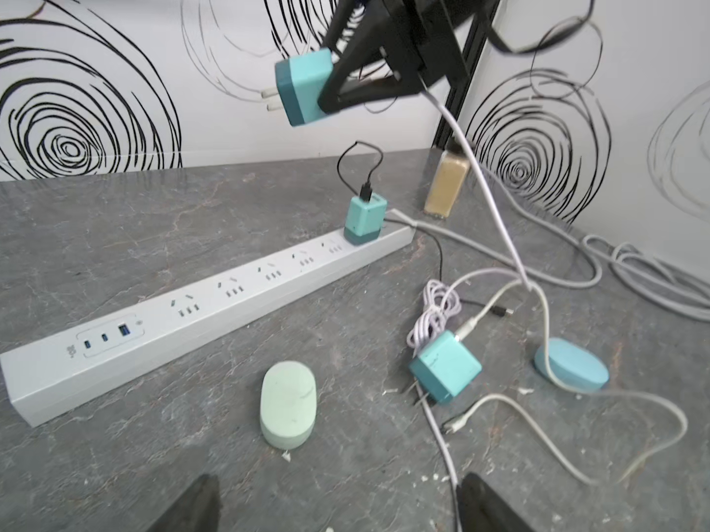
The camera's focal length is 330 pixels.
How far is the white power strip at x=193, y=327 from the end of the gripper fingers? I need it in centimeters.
I'd put it at 21.0 centimeters.
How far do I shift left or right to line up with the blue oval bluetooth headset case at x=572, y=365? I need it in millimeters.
Around 223 millimeters right.
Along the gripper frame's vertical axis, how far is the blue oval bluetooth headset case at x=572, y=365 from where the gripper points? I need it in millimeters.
It's 105 millimeters down in the gripper's frame.
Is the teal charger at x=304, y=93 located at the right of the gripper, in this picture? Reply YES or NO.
NO
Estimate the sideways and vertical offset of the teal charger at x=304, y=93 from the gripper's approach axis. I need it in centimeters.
The in-plane displacement from the gripper axis to the teal charger at x=304, y=93 amounts to 2.5 centimeters left and 10.6 centimeters up.
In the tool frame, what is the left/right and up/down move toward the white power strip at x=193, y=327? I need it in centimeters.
It's 11.6 centimeters left and 5.3 centimeters down in the gripper's frame.
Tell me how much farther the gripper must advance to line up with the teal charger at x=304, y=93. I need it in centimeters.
Estimated 24.0 centimeters.
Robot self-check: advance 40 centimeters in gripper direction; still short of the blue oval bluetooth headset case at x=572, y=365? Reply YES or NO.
NO
